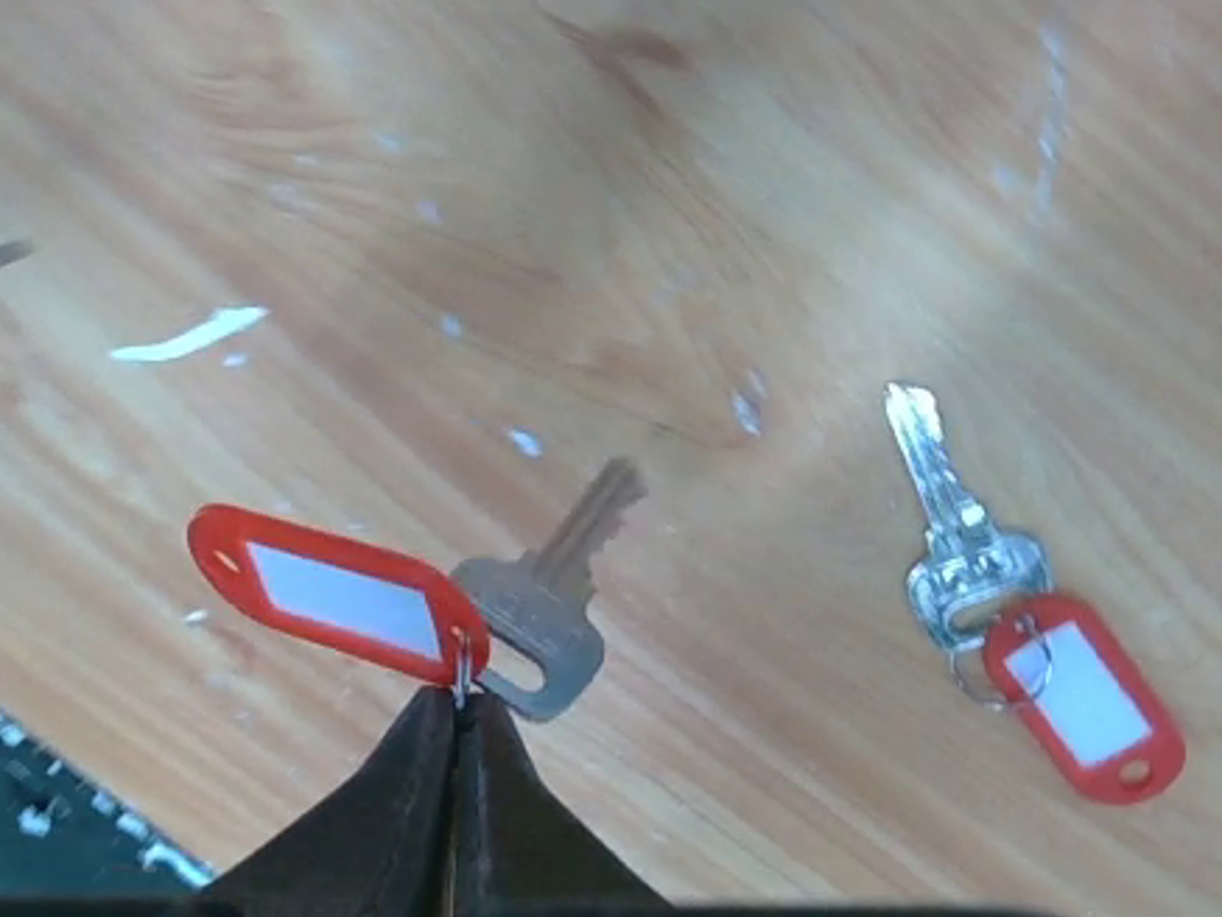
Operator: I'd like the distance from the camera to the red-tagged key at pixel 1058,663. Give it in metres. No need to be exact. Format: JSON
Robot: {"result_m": 0.20}
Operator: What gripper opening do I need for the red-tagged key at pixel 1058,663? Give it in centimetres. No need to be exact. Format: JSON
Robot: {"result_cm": 2}
